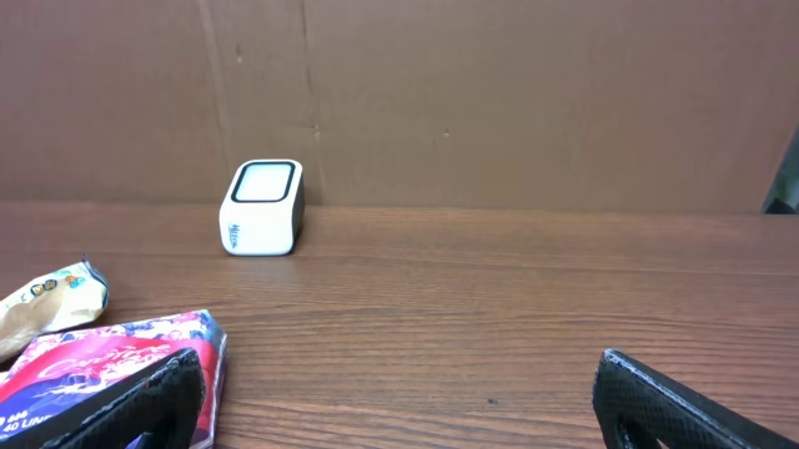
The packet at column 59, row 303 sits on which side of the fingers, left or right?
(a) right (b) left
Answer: (b)
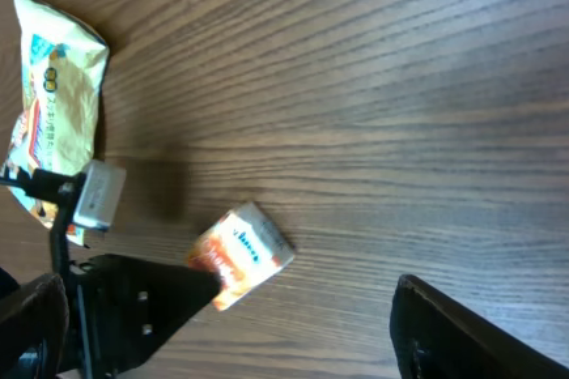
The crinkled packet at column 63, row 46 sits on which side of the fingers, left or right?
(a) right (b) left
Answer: (b)
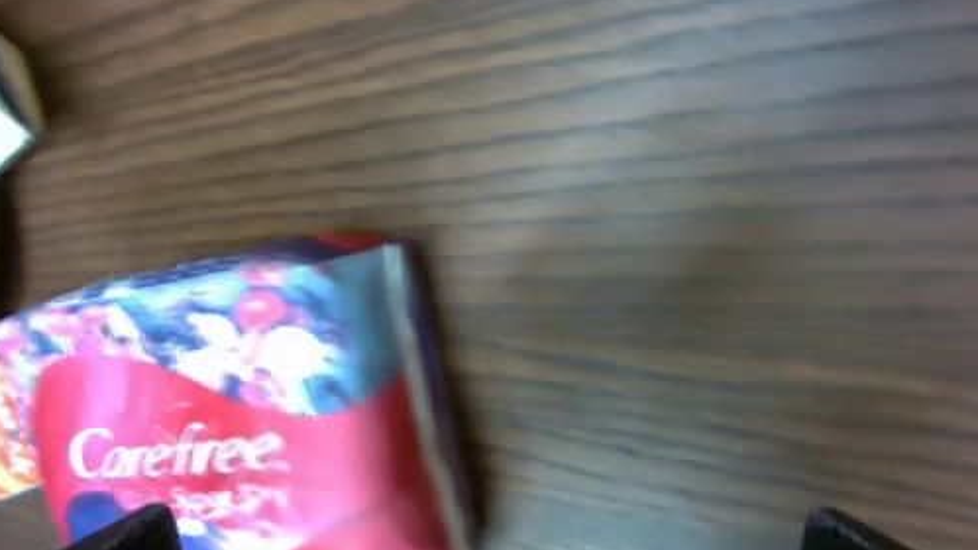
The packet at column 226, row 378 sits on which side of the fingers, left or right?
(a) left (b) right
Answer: (a)
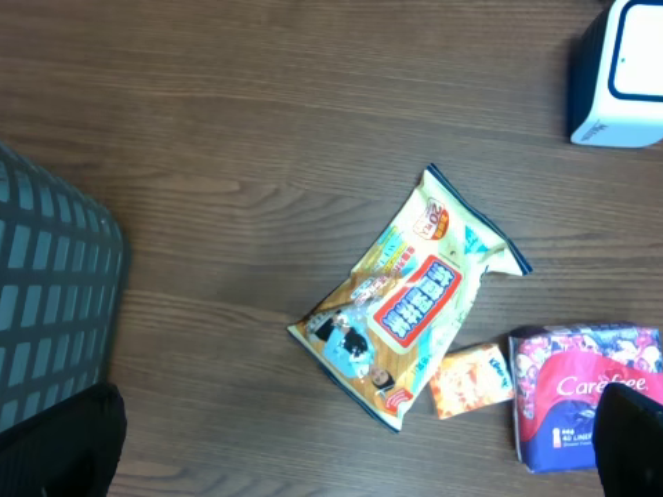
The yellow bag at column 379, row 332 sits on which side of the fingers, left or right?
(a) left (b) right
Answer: (b)
